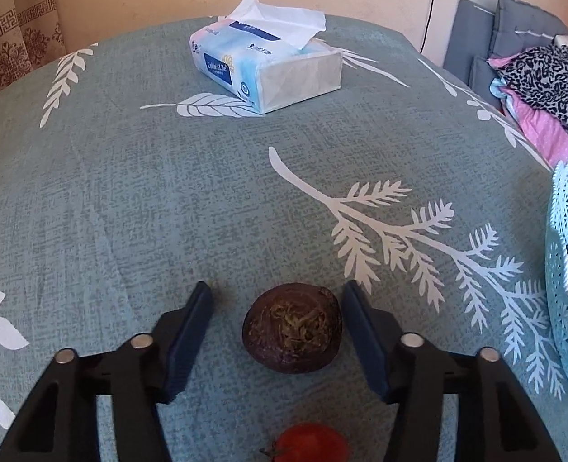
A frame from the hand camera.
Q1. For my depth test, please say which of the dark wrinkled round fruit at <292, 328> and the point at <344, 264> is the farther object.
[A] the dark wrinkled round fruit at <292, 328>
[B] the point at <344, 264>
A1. [B] the point at <344, 264>

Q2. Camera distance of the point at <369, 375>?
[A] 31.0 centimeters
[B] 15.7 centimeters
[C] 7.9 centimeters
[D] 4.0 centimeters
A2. [C] 7.9 centimeters

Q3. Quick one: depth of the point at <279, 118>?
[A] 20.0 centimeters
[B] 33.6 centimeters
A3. [A] 20.0 centimeters

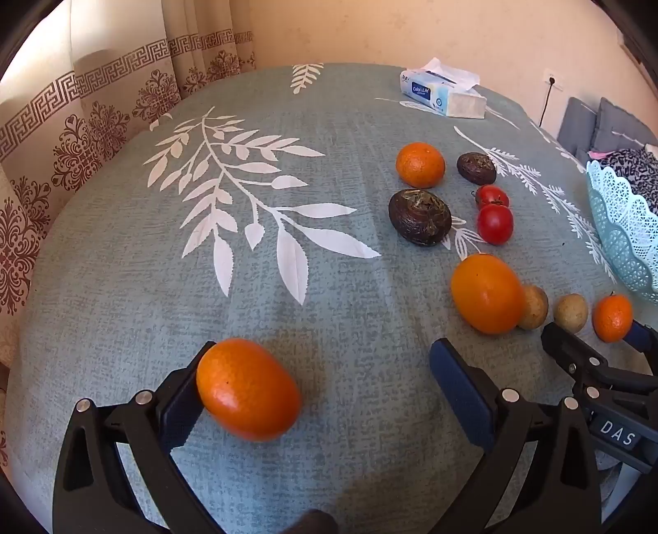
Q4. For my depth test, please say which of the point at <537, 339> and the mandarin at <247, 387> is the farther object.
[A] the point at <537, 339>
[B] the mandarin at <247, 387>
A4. [A] the point at <537, 339>

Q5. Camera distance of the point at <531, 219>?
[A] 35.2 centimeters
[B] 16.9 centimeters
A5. [B] 16.9 centimeters

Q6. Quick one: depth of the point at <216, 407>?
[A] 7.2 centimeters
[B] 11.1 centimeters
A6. [A] 7.2 centimeters

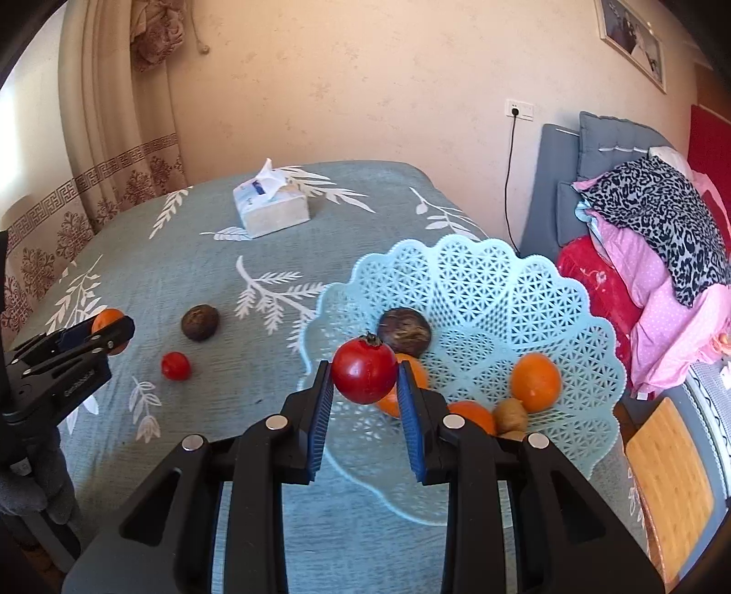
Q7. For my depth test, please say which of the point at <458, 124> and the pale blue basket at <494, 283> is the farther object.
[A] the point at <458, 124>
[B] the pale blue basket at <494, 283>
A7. [A] the point at <458, 124>

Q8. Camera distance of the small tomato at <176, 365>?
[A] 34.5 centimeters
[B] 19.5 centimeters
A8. [B] 19.5 centimeters

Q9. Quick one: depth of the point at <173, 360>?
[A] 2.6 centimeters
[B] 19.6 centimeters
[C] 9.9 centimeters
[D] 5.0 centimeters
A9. [B] 19.6 centimeters

